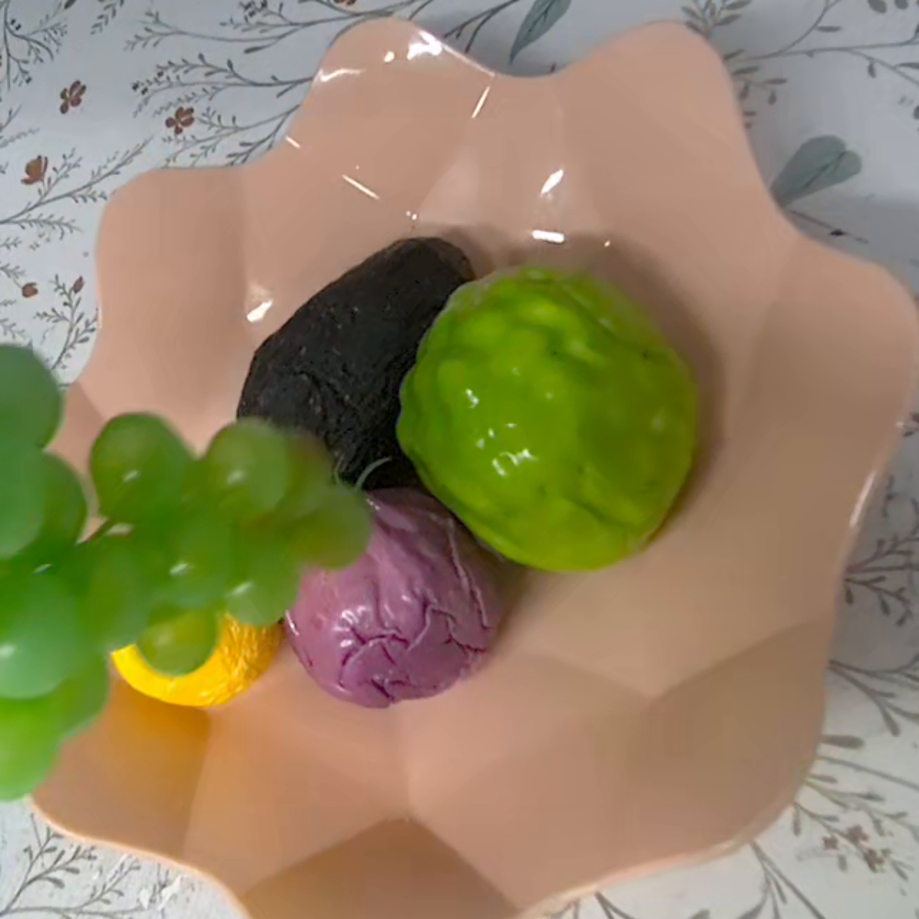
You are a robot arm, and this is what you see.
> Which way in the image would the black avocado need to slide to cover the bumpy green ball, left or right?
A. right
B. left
A
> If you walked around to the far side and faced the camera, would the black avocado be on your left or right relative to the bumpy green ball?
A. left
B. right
B
